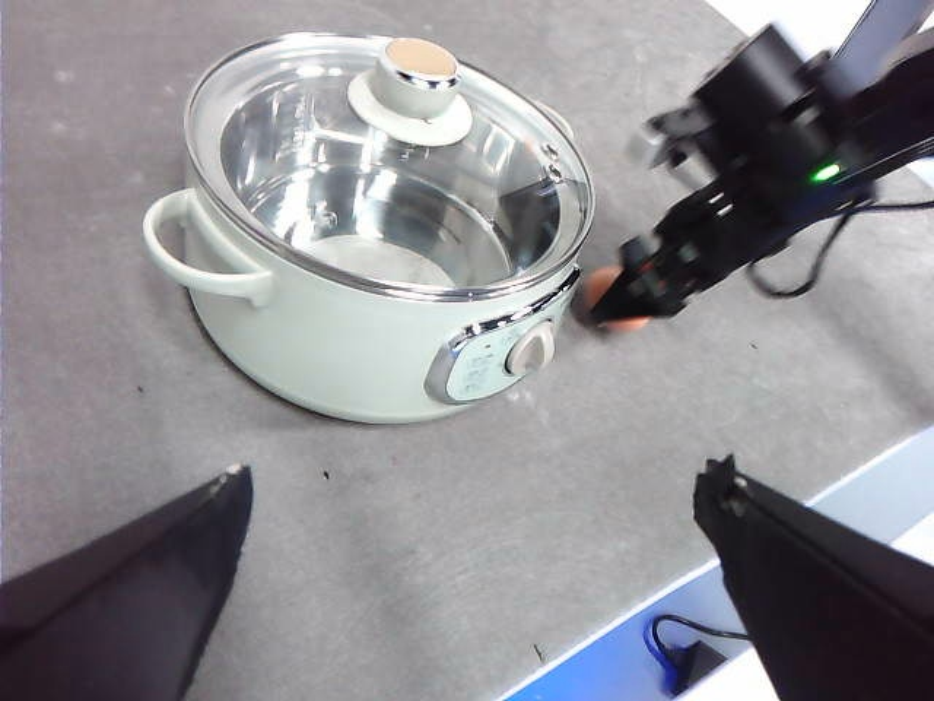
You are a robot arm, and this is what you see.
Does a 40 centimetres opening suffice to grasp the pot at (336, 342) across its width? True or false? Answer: true
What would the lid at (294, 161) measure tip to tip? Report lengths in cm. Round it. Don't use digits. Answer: twenty-four centimetres
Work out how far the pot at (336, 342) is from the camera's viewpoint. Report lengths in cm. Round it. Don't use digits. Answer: thirty-five centimetres
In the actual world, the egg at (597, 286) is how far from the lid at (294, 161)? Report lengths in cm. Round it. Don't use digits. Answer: twenty-five centimetres
